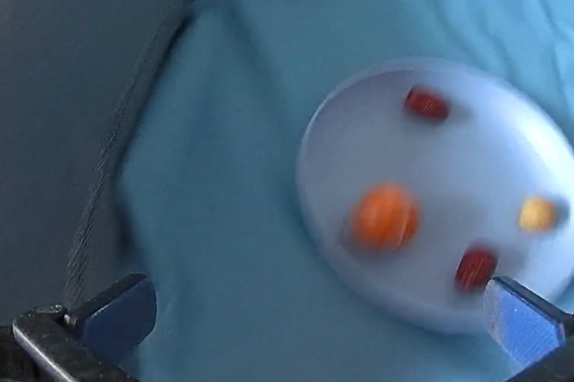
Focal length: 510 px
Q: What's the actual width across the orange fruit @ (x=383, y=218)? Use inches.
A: 1.5in, roughly.
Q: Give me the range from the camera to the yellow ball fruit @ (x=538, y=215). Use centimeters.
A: I'd say 31.4cm.
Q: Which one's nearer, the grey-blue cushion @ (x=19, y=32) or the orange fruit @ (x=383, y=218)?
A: The closer one is the grey-blue cushion.
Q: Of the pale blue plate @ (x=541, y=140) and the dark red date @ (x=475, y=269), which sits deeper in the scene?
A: The pale blue plate, I'd say.
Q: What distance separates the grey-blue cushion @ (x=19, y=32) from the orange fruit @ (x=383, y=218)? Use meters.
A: My estimate is 0.222m.
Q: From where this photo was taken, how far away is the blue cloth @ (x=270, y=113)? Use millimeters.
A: It's roughly 360mm from the lens.
